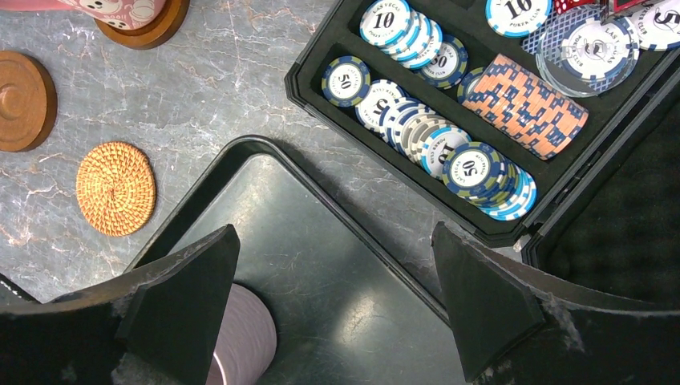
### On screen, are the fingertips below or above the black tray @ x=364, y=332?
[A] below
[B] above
B

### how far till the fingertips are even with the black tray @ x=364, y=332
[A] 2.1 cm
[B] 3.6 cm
A

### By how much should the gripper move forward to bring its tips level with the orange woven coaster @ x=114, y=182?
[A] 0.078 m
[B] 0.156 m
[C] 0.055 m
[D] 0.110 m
B

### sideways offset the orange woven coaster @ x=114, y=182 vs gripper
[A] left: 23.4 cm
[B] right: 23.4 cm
A

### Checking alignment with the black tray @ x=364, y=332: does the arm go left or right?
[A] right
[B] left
A

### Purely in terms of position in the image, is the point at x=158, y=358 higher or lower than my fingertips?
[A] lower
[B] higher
A

